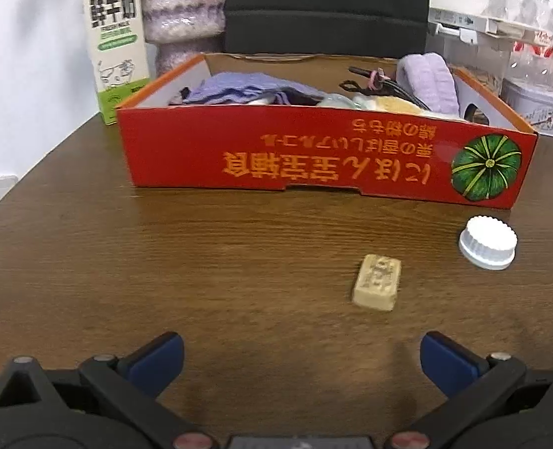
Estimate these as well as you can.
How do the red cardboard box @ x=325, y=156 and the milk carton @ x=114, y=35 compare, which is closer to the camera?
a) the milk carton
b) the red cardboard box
b) the red cardboard box

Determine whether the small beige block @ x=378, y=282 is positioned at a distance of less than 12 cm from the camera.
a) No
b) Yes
a) No

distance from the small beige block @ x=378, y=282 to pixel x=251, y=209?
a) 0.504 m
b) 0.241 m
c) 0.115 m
c) 0.115 m

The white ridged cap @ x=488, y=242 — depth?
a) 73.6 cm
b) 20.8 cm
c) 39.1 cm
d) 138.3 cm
b) 20.8 cm

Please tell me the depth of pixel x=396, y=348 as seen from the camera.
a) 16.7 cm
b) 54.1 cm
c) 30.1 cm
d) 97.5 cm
a) 16.7 cm

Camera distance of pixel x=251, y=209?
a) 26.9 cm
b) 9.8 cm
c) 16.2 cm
a) 26.9 cm

